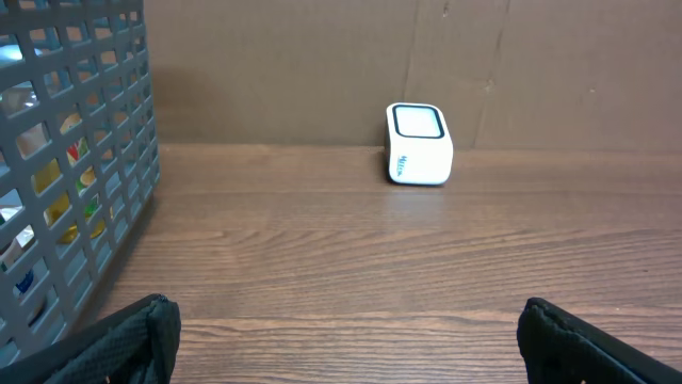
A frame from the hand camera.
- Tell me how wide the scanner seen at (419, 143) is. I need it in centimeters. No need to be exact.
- 9 cm.
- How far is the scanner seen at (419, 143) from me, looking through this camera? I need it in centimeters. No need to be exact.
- 49 cm.
